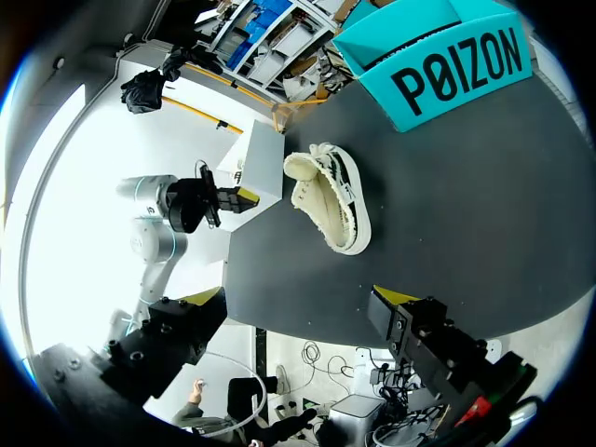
Question: What's the depth to point (451, 248)? Roughly is fine.
Answer: approximately 22 cm

Question: Based on this photo, what's the distance between point (427, 193) and point (446, 256)? Roughly is fine.
Answer: approximately 11 cm

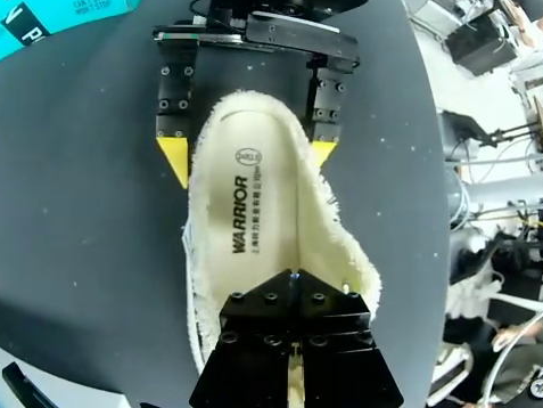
Question: What's the depth to point (125, 170)? Roughly is fine.
Answer: approximately 16 cm

Question: Based on this photo, what's the distance between point (435, 158) and point (224, 214)? Roughly is fine.
Answer: approximately 26 cm

